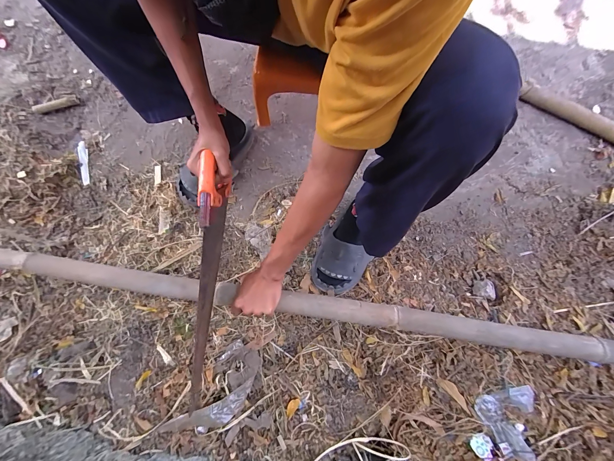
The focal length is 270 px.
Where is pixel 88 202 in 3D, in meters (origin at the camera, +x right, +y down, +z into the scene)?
(-0.674, -0.088, 0.818)

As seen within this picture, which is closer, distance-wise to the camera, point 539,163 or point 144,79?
point 144,79

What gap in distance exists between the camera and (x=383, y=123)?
27.7 cm

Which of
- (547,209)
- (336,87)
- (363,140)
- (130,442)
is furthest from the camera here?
(547,209)

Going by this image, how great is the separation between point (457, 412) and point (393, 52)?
0.700 meters

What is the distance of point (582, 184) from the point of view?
0.793 meters

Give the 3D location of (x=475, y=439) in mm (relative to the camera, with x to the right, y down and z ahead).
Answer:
(372, 458, 584)

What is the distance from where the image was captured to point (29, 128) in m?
0.861

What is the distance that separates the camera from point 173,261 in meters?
0.715

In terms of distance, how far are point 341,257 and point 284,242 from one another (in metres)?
0.224

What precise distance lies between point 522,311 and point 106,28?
110.4 centimetres

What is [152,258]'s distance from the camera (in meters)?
0.710

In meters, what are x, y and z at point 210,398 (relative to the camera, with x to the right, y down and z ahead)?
(-0.211, 0.367, 0.580)

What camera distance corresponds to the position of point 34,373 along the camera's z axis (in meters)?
0.597

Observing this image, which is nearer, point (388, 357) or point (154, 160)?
point (388, 357)

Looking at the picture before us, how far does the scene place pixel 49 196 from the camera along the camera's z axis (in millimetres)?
795

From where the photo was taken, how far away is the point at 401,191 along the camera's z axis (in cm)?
38.5

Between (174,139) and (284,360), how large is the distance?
75.3 cm

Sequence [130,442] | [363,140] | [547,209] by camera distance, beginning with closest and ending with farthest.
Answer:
[363,140], [130,442], [547,209]

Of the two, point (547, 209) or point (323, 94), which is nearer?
point (323, 94)

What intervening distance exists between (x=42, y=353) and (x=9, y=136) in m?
0.732

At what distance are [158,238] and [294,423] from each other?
584 mm

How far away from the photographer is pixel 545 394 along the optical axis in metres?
0.604
